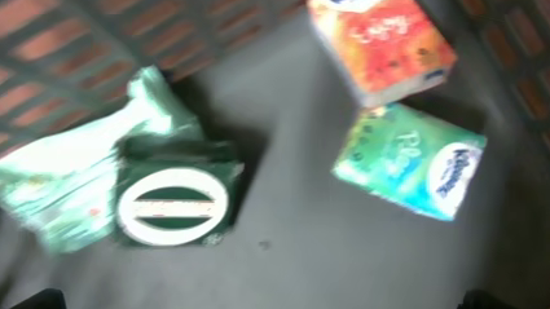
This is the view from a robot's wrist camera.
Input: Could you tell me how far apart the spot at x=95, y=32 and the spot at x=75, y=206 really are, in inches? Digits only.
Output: 4.4
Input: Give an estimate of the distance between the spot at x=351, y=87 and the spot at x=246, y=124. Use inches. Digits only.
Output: 2.8
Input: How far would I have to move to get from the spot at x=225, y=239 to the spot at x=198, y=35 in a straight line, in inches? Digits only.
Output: 5.0
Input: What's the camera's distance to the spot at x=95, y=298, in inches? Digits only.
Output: 10.5
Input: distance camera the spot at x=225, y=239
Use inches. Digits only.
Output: 10.6
